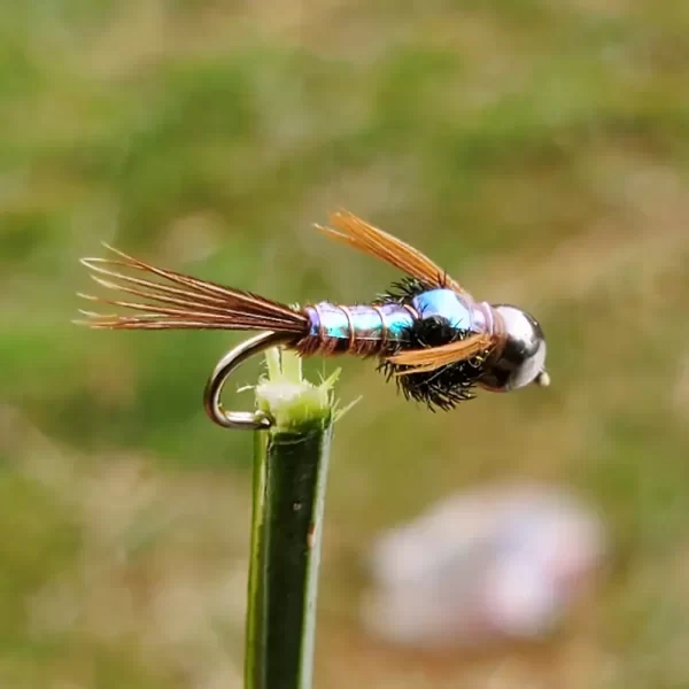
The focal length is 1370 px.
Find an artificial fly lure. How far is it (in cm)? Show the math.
Position in the image: (379, 328)
Edges: (83, 294), (544, 349)
Size in the image = √((544 − 83)² + (349 − 294)²) = 464 px
Actual size ≈ 1.6 cm
Depth = focal length × actual size / size in the image = 1370 × 1.6 / 464 = 4.7 cm
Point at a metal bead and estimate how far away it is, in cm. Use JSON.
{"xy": [518, 353], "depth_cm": 5.0}
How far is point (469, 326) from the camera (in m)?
0.048
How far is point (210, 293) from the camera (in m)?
0.043
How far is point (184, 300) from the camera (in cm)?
4.3
